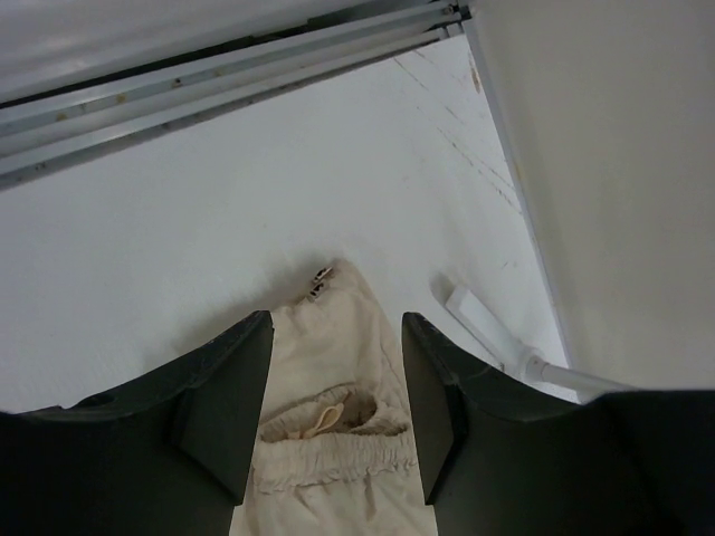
Query: What is the depth value of the surface at (x=115, y=25)? A rough figure will do.
Result: 341 mm
Query: What is the depth value of the surface at (x=289, y=457)? A rough figure will do.
Result: 370 mm
Query: What is the depth value of the surface at (x=336, y=235)? A rough figure will do.
Result: 441 mm
Query: What is the depth value of the surface at (x=24, y=386)? A rough figure will do.
Result: 304 mm
Query: What is the depth value of the surface at (x=368, y=475)? A rough figure will do.
Result: 413 mm
Query: What is the depth value of the surface at (x=697, y=56)? A rough figure will do.
Result: 408 mm
